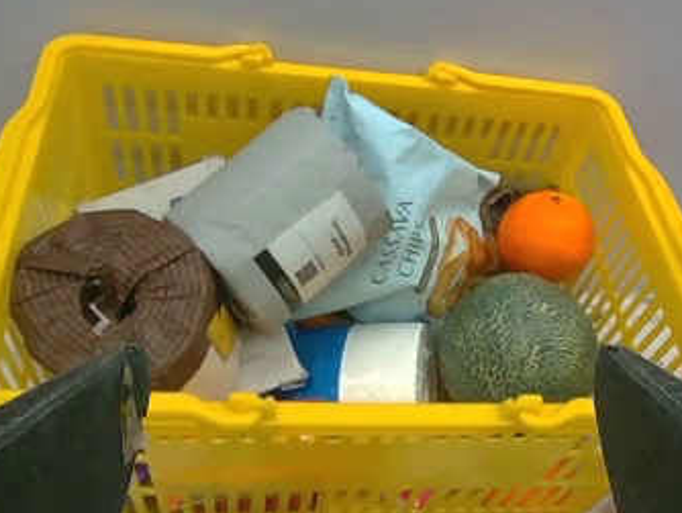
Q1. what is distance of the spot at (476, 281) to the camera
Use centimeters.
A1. 63.6 centimeters

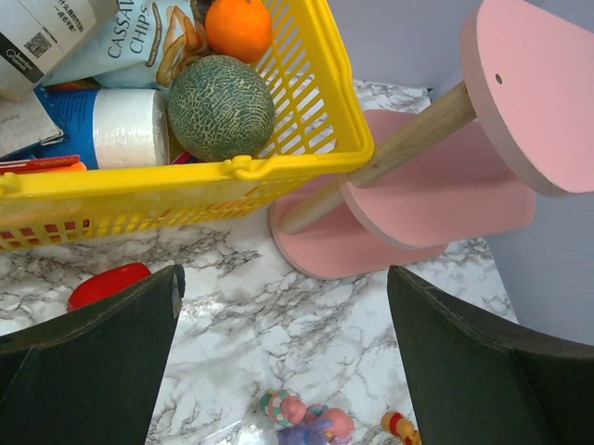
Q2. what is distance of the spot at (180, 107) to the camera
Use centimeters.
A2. 38.0 centimeters

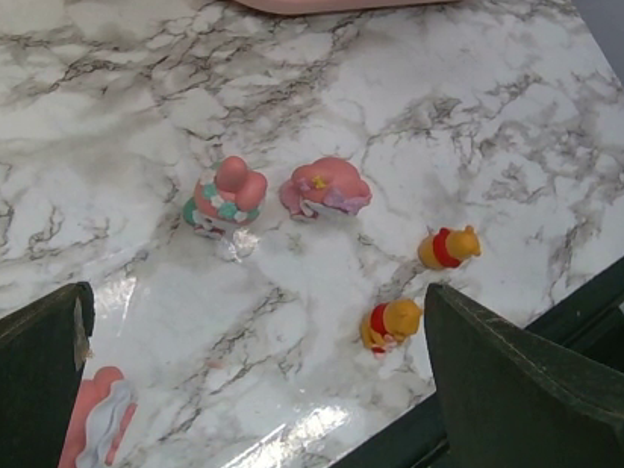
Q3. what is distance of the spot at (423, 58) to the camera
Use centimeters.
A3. 56.8 centimeters

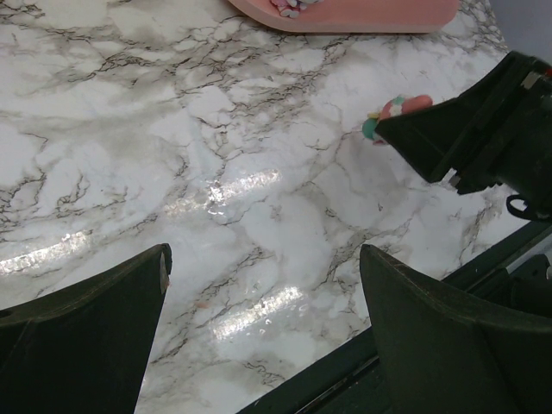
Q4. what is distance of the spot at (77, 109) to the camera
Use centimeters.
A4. 26.0 centimeters

